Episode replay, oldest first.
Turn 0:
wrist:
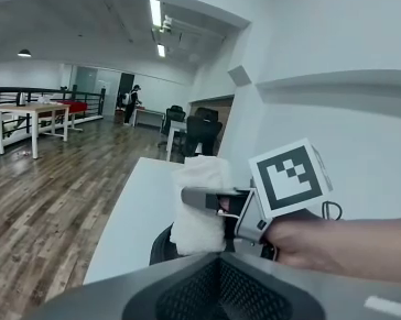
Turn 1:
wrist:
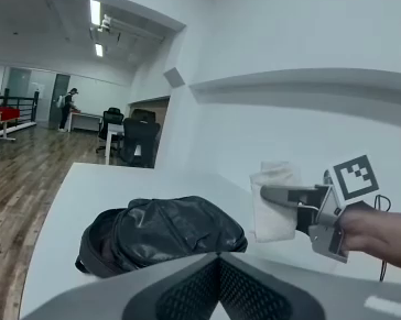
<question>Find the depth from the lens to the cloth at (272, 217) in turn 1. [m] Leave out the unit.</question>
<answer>0.27</answer>
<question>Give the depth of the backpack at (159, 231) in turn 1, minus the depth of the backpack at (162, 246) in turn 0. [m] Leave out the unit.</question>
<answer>0.10</answer>
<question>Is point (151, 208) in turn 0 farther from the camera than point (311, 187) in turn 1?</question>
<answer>yes</answer>
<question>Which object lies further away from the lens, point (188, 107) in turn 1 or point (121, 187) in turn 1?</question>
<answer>point (188, 107) in turn 1</answer>
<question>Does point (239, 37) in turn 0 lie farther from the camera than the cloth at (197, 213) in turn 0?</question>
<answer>yes</answer>
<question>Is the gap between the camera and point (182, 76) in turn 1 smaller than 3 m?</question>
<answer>yes</answer>
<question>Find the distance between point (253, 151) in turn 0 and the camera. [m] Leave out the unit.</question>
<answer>1.65</answer>
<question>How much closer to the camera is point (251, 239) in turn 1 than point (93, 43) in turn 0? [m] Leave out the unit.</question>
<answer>3.76</answer>
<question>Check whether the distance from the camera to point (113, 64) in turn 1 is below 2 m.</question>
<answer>no</answer>
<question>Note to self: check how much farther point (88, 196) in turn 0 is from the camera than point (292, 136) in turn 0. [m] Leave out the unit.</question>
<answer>0.48</answer>
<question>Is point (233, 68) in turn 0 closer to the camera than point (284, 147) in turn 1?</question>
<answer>no</answer>
